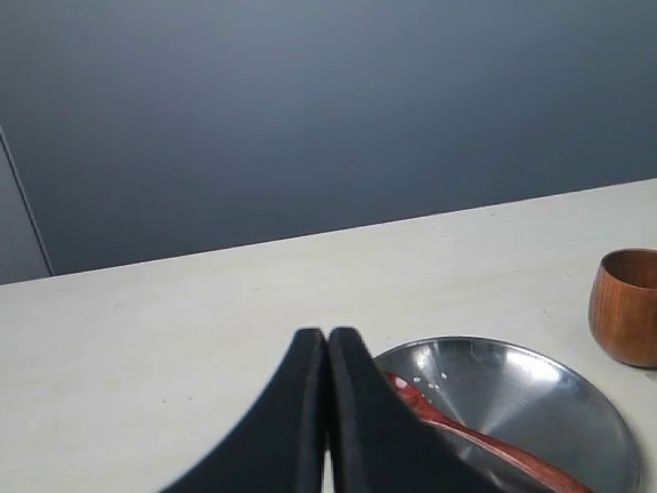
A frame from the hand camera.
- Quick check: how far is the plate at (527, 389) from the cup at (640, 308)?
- 4.0 inches
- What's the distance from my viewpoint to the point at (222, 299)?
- 23.7 inches
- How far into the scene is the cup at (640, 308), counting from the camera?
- 16.8 inches
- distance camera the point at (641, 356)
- 17.5 inches
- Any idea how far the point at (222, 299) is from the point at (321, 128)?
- 17.7 inches
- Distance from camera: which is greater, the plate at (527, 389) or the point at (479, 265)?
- The point at (479, 265)
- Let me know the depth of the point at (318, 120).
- 37.4 inches
